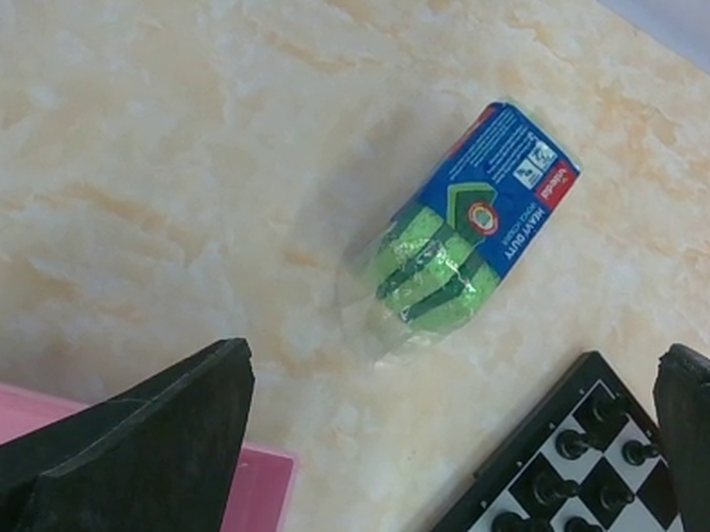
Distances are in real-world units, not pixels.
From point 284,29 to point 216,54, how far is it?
0.05 m

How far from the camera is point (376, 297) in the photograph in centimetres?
39.1

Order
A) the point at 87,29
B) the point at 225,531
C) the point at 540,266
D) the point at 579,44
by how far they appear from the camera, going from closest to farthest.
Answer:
1. the point at 225,531
2. the point at 87,29
3. the point at 540,266
4. the point at 579,44

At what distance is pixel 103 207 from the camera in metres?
0.38

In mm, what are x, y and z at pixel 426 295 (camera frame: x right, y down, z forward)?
(38, 15, 361)

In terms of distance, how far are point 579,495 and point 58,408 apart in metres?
0.28

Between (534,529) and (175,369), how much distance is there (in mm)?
299

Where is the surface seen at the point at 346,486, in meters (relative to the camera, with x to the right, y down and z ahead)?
(-0.004, 0.117, 0.373)

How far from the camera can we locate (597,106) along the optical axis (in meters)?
0.51

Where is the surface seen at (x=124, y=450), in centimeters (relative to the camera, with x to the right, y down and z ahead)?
(-3.1, 2.5, 9.9)

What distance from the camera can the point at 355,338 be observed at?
0.40m

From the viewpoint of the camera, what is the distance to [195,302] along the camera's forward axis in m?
0.38

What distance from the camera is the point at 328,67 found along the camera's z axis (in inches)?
17.56

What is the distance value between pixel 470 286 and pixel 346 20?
0.21 meters

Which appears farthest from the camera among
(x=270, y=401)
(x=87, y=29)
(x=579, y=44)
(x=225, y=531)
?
(x=579, y=44)

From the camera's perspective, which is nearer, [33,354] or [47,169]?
[33,354]

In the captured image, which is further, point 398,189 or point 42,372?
point 398,189

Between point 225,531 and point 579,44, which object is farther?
point 579,44

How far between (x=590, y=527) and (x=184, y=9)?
38.2 centimetres

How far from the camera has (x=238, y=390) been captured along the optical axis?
147 mm

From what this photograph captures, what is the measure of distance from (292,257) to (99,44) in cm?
15.7

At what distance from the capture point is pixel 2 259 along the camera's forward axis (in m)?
0.36

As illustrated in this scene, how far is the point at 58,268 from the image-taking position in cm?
36.3
